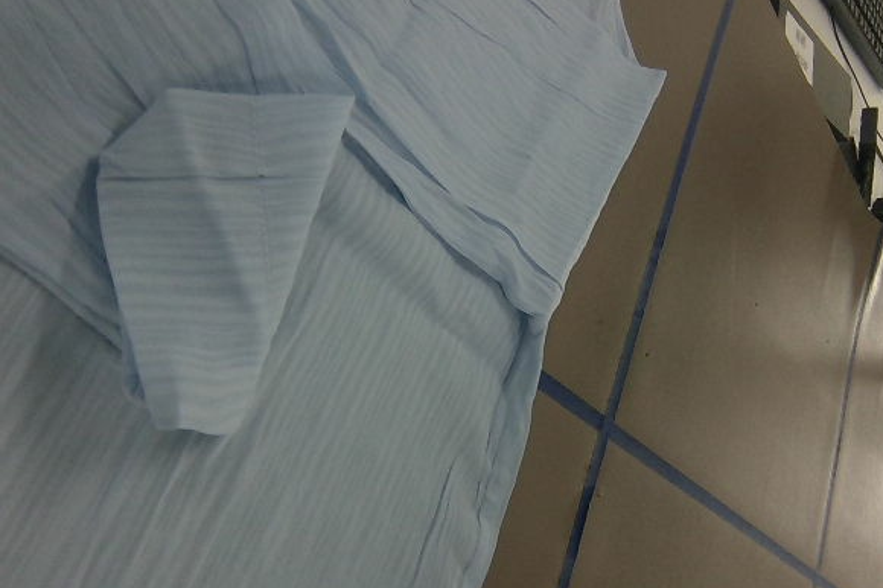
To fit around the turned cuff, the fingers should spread 67 mm.
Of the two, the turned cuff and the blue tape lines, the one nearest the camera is the turned cuff.
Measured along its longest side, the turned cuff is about 103 mm.
